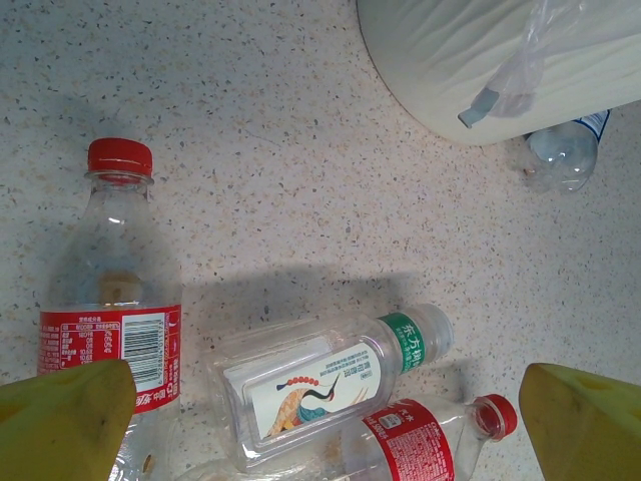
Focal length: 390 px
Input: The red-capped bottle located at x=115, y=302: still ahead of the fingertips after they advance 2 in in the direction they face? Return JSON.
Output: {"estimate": true}
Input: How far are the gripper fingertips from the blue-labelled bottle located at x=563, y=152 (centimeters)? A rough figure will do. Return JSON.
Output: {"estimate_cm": 35}
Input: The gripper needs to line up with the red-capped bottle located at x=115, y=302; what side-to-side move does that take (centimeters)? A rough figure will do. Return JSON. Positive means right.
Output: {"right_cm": -9}
